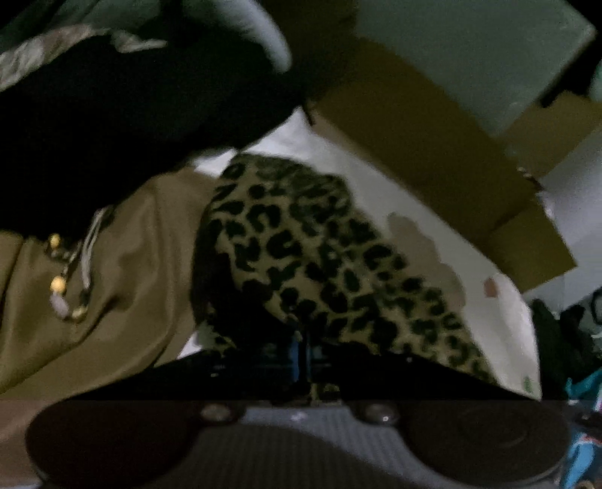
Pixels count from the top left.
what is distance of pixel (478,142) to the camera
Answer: 458 millimetres
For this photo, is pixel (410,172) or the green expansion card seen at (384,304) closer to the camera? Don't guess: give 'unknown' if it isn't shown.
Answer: unknown
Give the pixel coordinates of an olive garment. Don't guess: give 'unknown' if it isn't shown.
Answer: (124,271)
